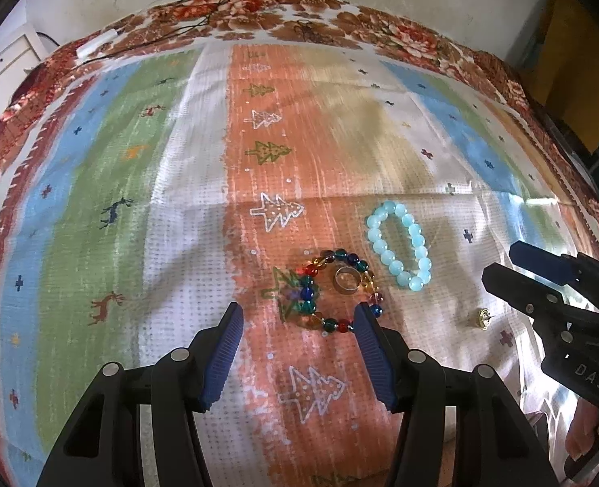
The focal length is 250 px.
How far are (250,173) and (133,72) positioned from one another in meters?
0.379

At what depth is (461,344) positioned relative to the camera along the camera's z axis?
0.162 metres

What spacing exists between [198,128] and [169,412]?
0.264 m

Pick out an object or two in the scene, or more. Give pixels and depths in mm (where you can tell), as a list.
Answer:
- white adapter [96, 43]
- multicoloured bead bracelet [326, 292]
- floral spread [334, 21]
- striped cloth [132, 183]: 187 mm
- small gold earring [484, 318]: 174 mm
- pale blue bead bracelet [401, 245]

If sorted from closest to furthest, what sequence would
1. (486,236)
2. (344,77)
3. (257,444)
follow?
(257,444), (486,236), (344,77)

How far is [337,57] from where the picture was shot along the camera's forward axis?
1.267ft

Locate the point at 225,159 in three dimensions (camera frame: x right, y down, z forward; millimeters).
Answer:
(-69, -79, 216)

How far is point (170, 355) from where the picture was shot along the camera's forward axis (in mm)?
71

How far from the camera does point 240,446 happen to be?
0.109 metres

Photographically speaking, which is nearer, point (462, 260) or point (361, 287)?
point (361, 287)

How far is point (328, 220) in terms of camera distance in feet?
0.655

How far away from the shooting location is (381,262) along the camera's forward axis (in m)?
0.189

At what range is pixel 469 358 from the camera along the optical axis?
0.512 ft

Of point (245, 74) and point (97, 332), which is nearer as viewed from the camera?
point (97, 332)

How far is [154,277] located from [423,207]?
0.792 ft

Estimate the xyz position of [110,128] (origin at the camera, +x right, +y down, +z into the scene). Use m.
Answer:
(-0.240, -0.148, 0.223)

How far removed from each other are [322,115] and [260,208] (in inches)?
6.26

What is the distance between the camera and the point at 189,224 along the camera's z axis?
0.178m
